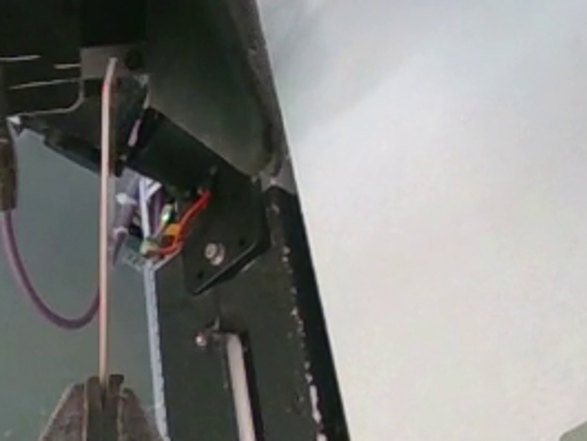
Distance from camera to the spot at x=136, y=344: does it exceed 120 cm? nope
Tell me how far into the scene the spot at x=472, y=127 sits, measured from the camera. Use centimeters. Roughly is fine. approx. 51 cm
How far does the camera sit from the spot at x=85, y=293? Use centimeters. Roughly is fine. approx. 73 cm
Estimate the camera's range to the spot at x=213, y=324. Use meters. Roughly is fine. approx. 0.59 m
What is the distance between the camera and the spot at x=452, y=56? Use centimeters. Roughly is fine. approx. 54 cm
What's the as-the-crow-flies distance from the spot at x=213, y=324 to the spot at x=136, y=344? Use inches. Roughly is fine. approx. 3 in
